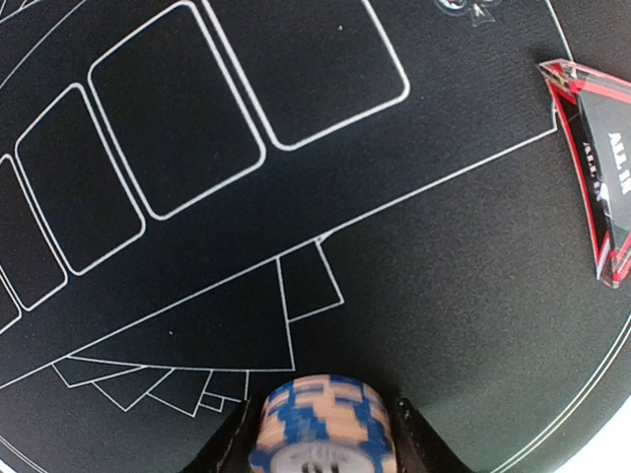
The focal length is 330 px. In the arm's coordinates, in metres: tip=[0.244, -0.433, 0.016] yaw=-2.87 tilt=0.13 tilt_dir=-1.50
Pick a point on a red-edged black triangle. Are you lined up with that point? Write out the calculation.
Red-edged black triangle: pixel (599, 175)
Where the gripper would land: (325, 416)
Offset right in the image ≈ 0.079 m
Offset up in the image ≈ 0.074 m
Image right, in the arm's axes = (cos(yaw), sin(yaw)) = (cos(-2.87), sin(-2.87)) = (-0.963, -0.268)
Image up, in the arm's axes = (-sin(yaw), cos(yaw)) = (0.268, -0.963)
Move = offset right × image right + offset up × image up = 0.079 × (-0.963, -0.268) + 0.074 × (0.268, -0.963) = (-0.056, -0.092) m
Goal = tip + move = (0.244, -0.433) + (-0.056, -0.092) = (0.188, -0.525) m
Distance to move = √((-0.056)² + (-0.092)²) = 0.108 m
Lined up (within 0.02 m)? 0.108 ≥ 0.02, so no
